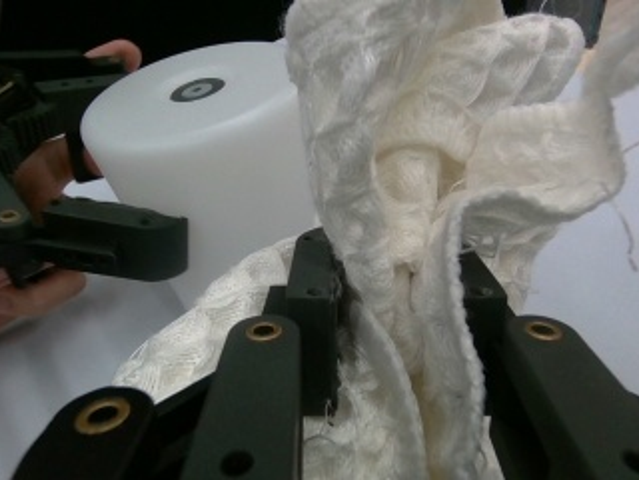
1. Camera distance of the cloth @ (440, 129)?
9.0cm
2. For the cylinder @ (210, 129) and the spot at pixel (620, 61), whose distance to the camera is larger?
The cylinder @ (210, 129)
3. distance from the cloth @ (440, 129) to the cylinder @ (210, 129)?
6.9cm
